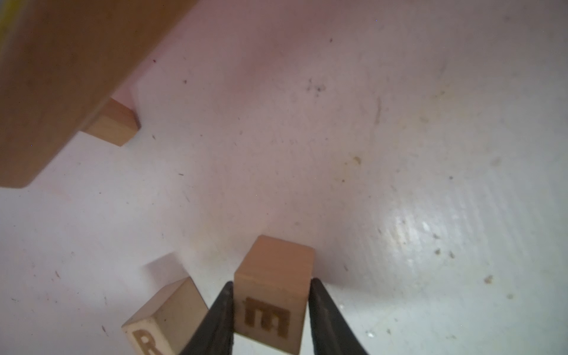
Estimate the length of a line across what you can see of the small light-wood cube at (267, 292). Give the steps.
Physical size ≈ 3.0 cm
Endpoints: (234, 287), (307, 299)
Apparent size = √((307 - 234)² + (299 - 287)²) = 74 px
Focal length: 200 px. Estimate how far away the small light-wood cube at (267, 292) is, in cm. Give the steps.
Depth = focal length × physical size / apparent size = 200 × 3.0 / 74 = 8.1 cm
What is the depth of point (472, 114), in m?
0.071
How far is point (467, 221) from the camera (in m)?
0.079
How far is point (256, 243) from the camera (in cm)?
10.0
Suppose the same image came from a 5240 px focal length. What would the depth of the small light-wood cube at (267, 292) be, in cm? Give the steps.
Depth = focal length × physical size / apparent size = 5240 × 3.0 / 74 = 212.4 cm
